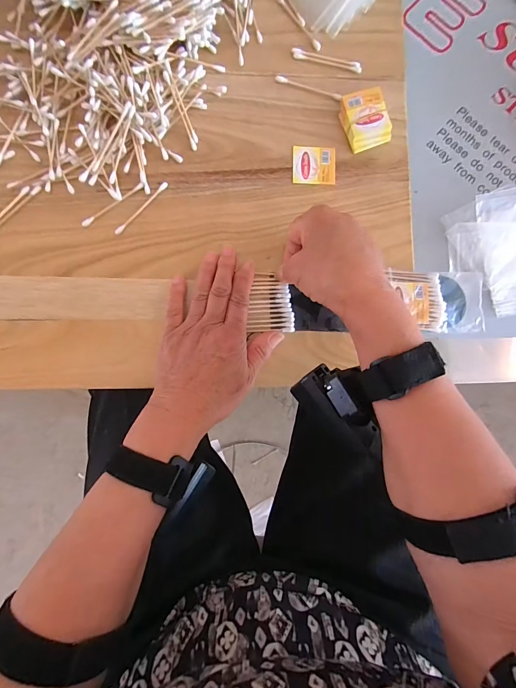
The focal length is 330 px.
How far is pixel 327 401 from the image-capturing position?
0.24 meters

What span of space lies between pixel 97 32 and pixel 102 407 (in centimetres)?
36.1

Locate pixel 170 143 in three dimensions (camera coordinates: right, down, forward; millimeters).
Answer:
(-87, -198, 328)

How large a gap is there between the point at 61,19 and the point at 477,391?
1.03 metres

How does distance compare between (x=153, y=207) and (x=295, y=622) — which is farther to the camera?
(x=153, y=207)

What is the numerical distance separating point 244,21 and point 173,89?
107 mm

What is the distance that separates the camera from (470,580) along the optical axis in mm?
180

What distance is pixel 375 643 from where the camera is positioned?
0.826 feet

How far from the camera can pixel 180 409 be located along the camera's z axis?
26.4cm

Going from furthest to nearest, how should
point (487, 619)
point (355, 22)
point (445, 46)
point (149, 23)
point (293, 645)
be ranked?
point (445, 46), point (355, 22), point (149, 23), point (293, 645), point (487, 619)

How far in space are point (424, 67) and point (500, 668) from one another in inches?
22.04

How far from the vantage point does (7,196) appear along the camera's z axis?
0.32m

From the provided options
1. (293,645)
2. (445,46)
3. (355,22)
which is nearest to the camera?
(293,645)

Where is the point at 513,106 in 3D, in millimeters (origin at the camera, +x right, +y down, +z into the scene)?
(313, -291, 405)

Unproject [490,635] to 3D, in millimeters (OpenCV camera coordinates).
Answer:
(119, 149, 170)

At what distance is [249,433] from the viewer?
819 millimetres

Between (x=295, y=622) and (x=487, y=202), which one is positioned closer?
(x=295, y=622)

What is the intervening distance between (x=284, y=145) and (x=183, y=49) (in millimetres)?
140

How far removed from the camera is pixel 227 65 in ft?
1.12

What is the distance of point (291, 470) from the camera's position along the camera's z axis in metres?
0.36

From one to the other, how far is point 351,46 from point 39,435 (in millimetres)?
932

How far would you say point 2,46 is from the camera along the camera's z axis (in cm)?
32.8

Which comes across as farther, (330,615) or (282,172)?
(282,172)
